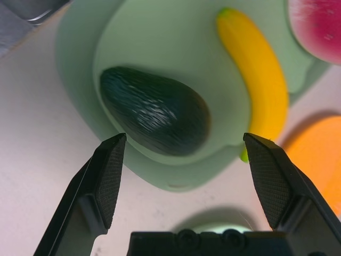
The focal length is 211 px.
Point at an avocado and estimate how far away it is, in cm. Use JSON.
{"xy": [154, 111], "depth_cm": 16.7}
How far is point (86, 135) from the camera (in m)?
0.177
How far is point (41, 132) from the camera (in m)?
0.165
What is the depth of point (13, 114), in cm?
15.5
